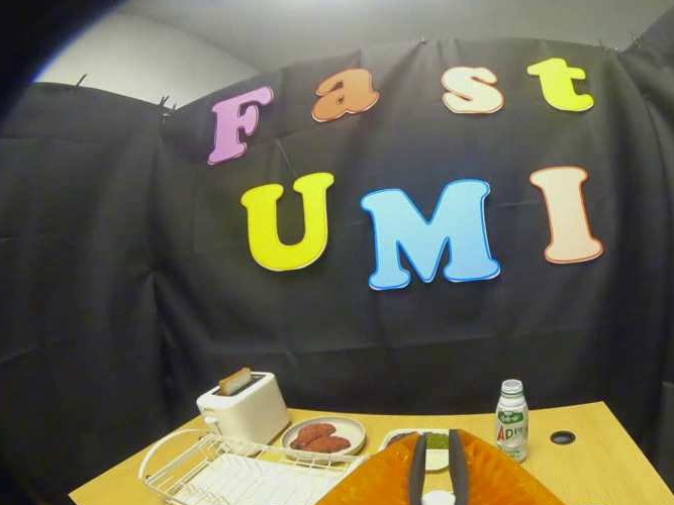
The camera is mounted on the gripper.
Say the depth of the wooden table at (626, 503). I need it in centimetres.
The estimated depth of the wooden table at (626, 503) from the camera is 19.6 centimetres.
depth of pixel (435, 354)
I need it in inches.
In this image, the depth of pixel (435, 354) is roughly 31.8 inches.
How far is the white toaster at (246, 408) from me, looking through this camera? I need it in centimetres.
Looking through the camera, the white toaster at (246, 408) is about 64.4 centimetres away.
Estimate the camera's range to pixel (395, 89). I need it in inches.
The range from the camera to pixel (395, 89) is 35.4 inches.
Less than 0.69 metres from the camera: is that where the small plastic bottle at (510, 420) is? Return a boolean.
true
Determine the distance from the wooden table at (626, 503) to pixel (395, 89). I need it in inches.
The wooden table at (626, 503) and pixel (395, 89) sit about 49.3 inches from each other.
